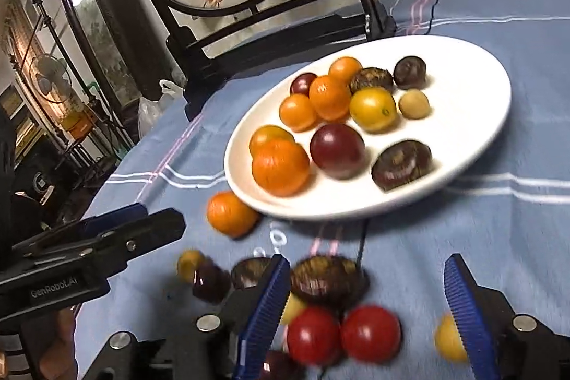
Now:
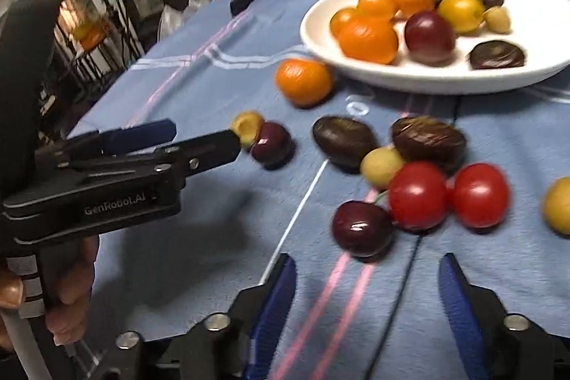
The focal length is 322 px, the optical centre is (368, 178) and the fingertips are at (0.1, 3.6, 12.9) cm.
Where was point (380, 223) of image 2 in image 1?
[286, 361]
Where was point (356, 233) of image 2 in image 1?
[265, 371]
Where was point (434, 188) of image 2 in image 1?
[325, 333]
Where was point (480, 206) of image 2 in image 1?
[367, 347]
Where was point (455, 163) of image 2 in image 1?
[351, 301]
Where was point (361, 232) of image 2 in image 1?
[269, 371]
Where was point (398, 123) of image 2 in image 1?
[294, 269]
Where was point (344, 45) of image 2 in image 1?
[256, 177]
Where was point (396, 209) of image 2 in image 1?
[293, 353]
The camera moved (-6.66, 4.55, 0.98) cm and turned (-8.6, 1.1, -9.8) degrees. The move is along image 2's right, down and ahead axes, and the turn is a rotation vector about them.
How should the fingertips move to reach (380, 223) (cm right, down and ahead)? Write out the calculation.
Same point in image 1: (286, 361)
Lens distortion: too large to triangulate
Depth ≈ 14.1 cm
Right of the camera = (x - centre x) × depth / focal length = (380 - 368) × 14.1 / 322 = 0.5 cm
Down from the camera = (y - centre y) × depth / focal length = (223 - 178) × 14.1 / 322 = 2.0 cm
Offset = (right, down, depth) - fingertips = (0.5, 2.0, 14.1) - (0.1, 3.6, 12.9) = (0.4, -1.6, 1.2) cm
Would closing now pinch that exact spot? no
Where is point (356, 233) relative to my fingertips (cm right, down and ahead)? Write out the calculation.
Same point in image 1: (265, 371)
Lens distortion: too large to triangulate
Depth ≈ 13.8 cm
Right of the camera = (x - centre x) × depth / focal length = (356 - 368) × 13.8 / 322 = -0.5 cm
Down from the camera = (y - centre y) × depth / focal length = (233 - 178) × 13.8 / 322 = 2.4 cm
Offset = (right, down, depth) - fingertips = (-0.5, 2.4, 13.8) - (0.1, 3.6, 12.9) = (-0.6, -1.2, 0.9) cm
Would closing now pinch that exact spot? maybe
